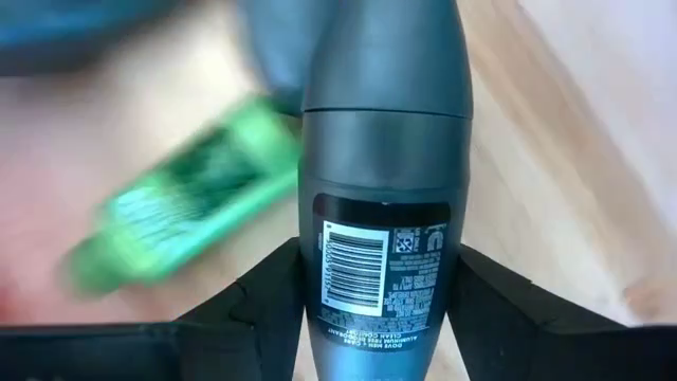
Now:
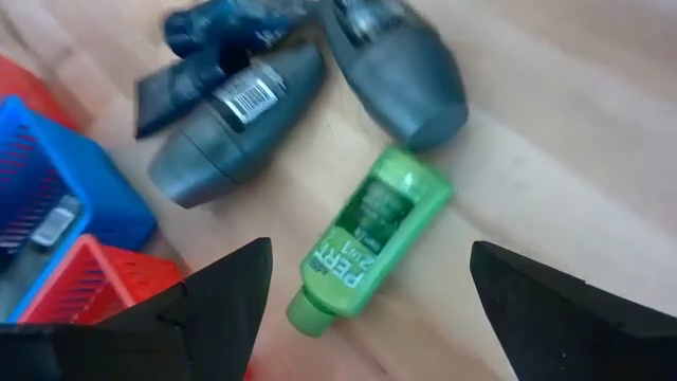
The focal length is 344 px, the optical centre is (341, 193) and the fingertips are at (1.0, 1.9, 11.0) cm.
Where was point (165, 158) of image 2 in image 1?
out of view
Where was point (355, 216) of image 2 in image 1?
[191, 168]
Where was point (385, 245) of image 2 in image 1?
[214, 211]
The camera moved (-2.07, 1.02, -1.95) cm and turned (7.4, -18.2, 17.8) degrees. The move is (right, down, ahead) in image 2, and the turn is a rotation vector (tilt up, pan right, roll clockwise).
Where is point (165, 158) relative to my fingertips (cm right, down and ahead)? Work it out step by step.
Match in image 1: out of view, so can't triangulate
Estimated depth: about 19.0 cm
Right of the camera = (x - centre x) * depth / focal length = (165 - 341) * 19.0 / 344 = -9.7 cm
Down from the camera = (y - centre y) * depth / focal length = (158 - 193) * 19.0 / 344 = -1.9 cm
Offset = (right, down, depth) - fingertips = (-9.7, -1.9, 19.0) - (1.0, 1.9, 11.0) = (-10.7, -3.8, 8.0) cm
Would the fingertips close on that exact spot? no
